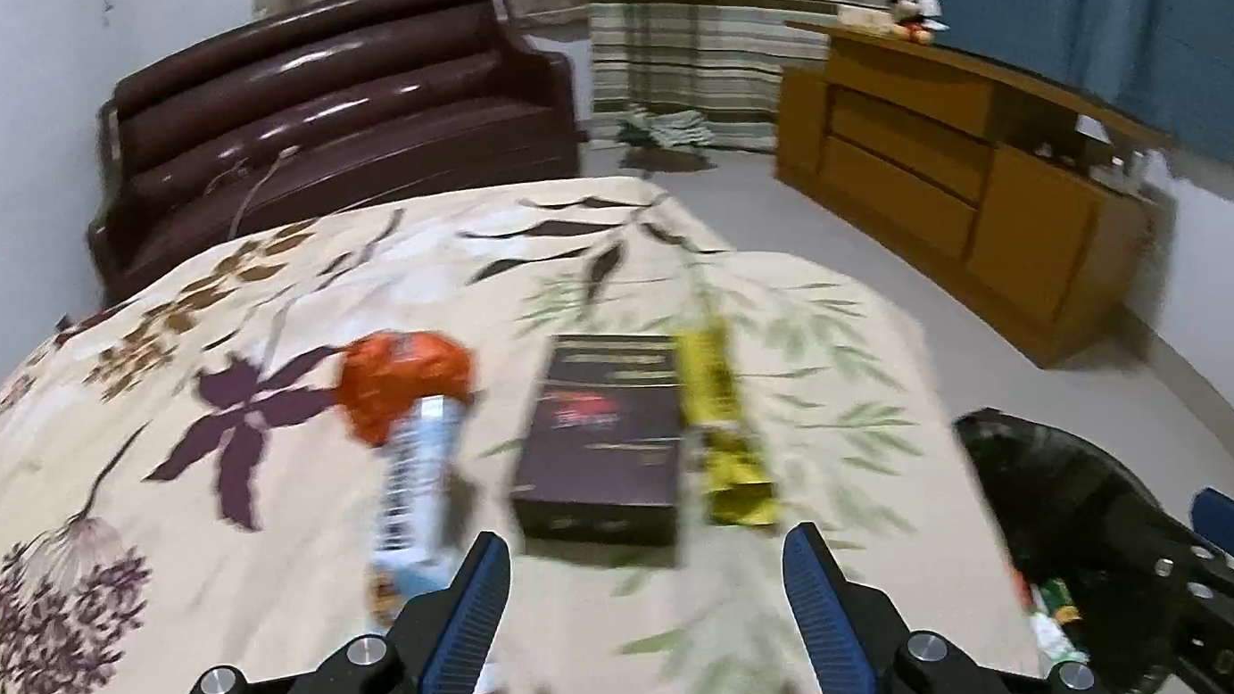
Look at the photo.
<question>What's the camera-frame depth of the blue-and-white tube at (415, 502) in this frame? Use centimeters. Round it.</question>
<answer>15 cm</answer>
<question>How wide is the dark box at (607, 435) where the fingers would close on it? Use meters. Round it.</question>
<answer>0.05 m</answer>
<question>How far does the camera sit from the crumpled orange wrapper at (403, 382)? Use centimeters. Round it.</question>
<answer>20 cm</answer>
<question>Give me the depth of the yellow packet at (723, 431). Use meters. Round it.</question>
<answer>0.19 m</answer>
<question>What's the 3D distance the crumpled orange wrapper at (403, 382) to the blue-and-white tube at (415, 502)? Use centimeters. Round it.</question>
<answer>6 cm</answer>
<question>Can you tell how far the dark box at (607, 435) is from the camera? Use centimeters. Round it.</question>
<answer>18 cm</answer>
